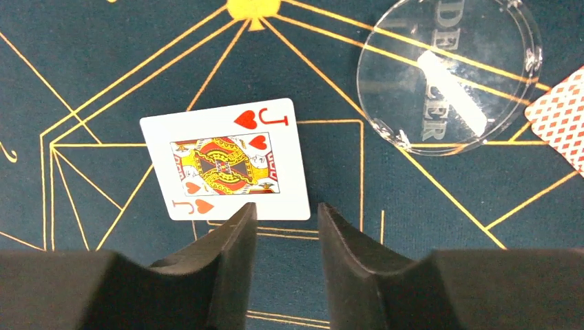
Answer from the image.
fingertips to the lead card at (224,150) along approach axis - 1 inch.
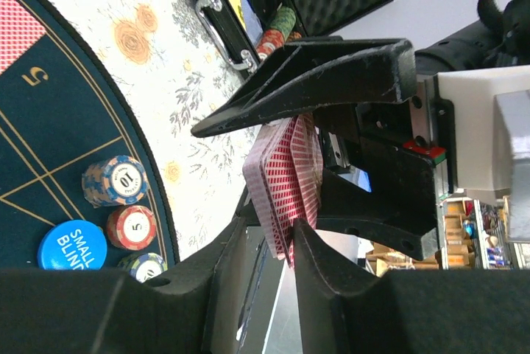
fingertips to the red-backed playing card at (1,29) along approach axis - 6 inches.
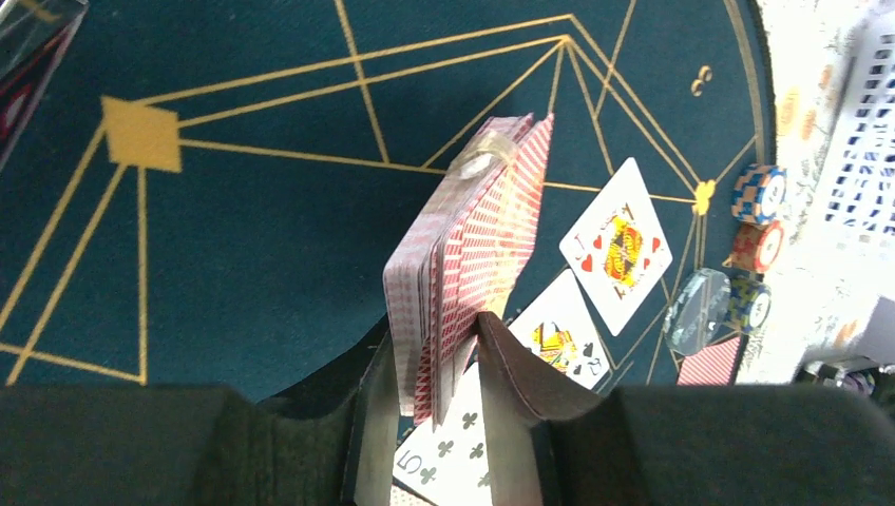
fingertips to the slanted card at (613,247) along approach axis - 3 inches.
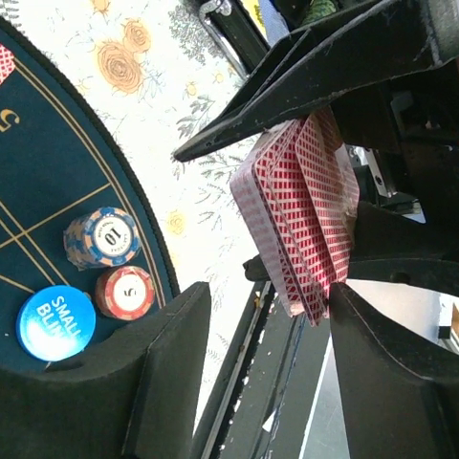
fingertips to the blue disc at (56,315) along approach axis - 2 inches.
